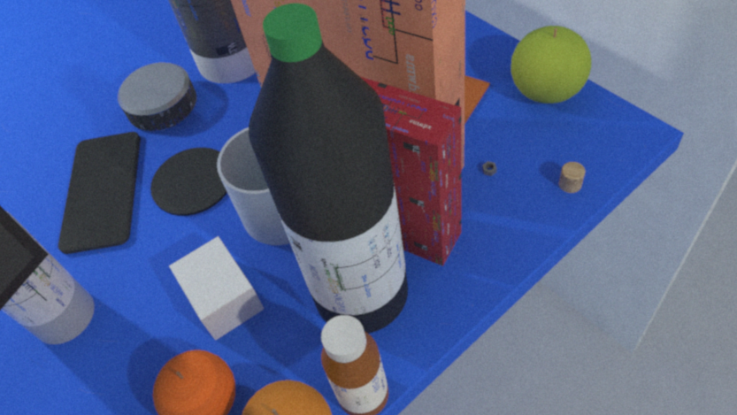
**Is the bottle located at column 329, row 172 nearer than 60 centimeters to the camera or not?
[A] Yes
[B] No**
A

**Which is nearer to us in this shot, the spot at pixel column 365, row 255 or the can located at column 157, row 96?
[A] the spot at pixel column 365, row 255
[B] the can located at column 157, row 96**
A

**For the spot at pixel column 375, row 401 and the spot at pixel column 149, row 76, whose distance to the camera is larger?
[A] the spot at pixel column 149, row 76
[B] the spot at pixel column 375, row 401**
A

**distance camera the cylinder located at column 571, row 177
[A] 105.2 centimeters
[B] 62.4 centimeters**
B

